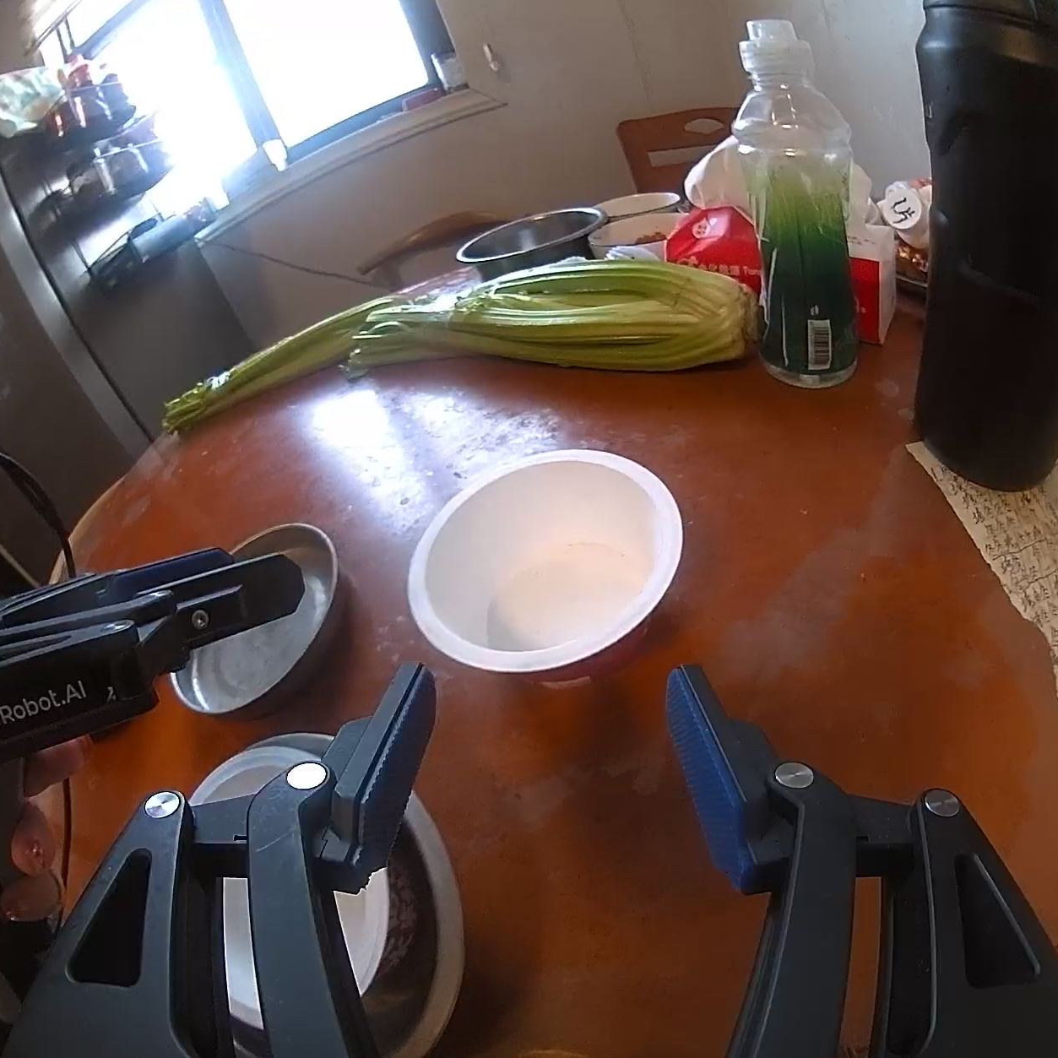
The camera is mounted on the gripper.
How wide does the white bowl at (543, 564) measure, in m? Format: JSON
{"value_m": 0.107}
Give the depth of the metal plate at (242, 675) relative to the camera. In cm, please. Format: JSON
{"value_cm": 26.2}
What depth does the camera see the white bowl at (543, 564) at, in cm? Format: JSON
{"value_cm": 25.1}
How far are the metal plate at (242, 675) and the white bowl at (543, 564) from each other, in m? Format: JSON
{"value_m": 0.193}
